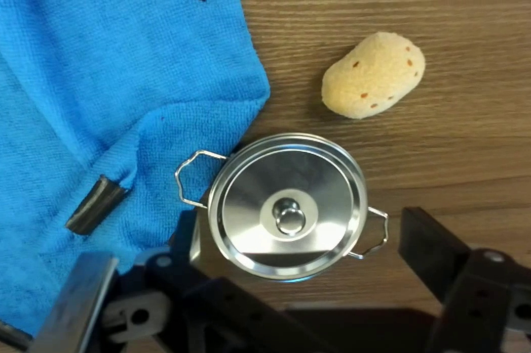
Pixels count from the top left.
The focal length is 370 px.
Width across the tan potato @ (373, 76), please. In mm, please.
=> approximately 39 mm
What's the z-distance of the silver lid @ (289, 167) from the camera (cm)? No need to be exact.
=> approximately 23 cm
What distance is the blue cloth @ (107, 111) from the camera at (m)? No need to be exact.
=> approximately 0.23 m
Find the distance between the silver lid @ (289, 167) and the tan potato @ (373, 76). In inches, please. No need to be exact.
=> approximately 3 in
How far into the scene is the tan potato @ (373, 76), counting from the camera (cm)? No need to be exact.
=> approximately 20 cm
